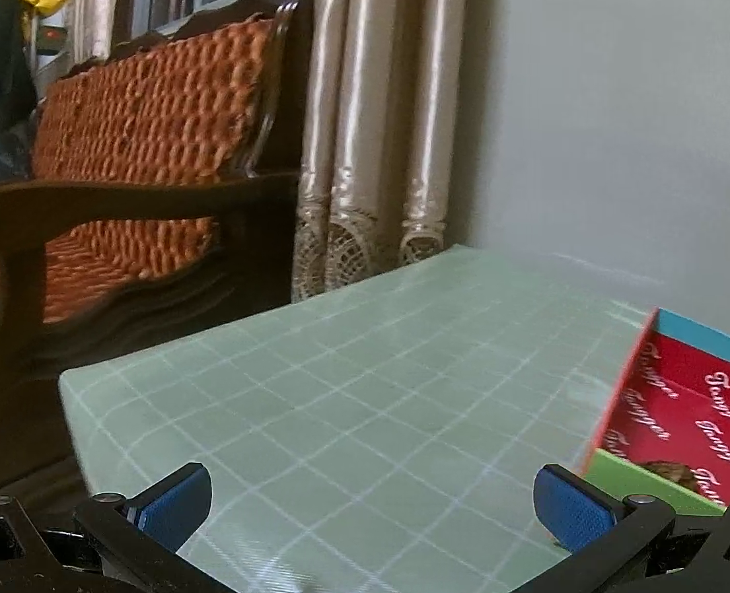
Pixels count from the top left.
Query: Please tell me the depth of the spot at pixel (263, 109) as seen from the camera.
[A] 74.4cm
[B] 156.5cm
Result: [A] 74.4cm
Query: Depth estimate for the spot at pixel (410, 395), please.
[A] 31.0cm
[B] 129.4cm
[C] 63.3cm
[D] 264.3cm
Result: [A] 31.0cm
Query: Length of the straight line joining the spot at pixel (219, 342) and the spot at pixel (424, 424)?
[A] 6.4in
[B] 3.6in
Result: [A] 6.4in
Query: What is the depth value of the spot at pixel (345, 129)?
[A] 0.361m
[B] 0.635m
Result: [B] 0.635m
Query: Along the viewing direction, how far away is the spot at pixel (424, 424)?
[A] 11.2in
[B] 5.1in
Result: [A] 11.2in
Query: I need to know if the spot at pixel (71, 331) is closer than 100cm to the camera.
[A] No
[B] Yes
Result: [B] Yes
